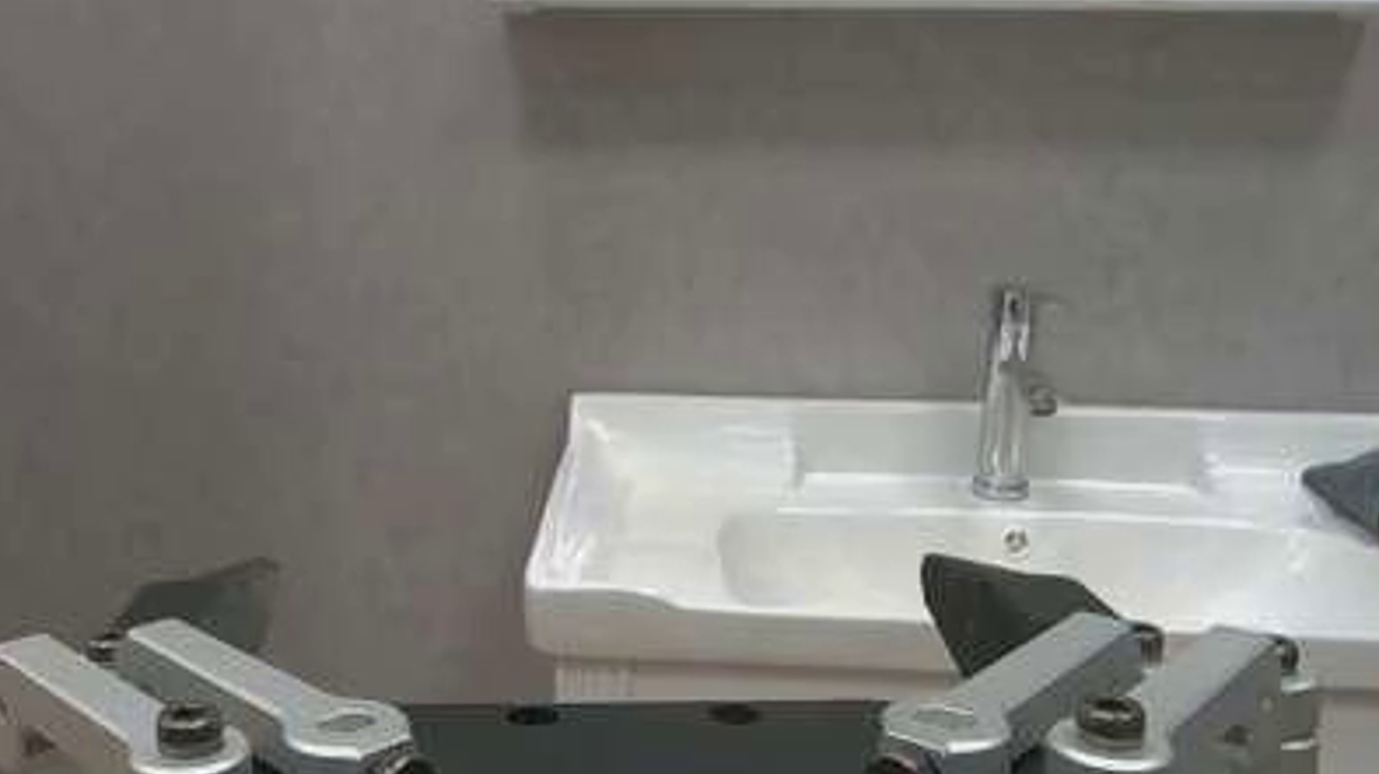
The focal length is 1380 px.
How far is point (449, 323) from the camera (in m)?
1.364
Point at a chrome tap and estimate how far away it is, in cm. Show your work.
Location: (1020, 390)
Opposite edges: (1011, 497), (1030, 292)
Size in pixels = sqrt((1030 - 1011)**2 + (497 - 292)**2) = 206 px
Physical size ~ 18.9 cm
Distance from the camera = focal length * physical size / size in pixels = 1380 * 18.9 / 206 = 126.6 cm
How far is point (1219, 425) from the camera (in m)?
1.258
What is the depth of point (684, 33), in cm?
129.9
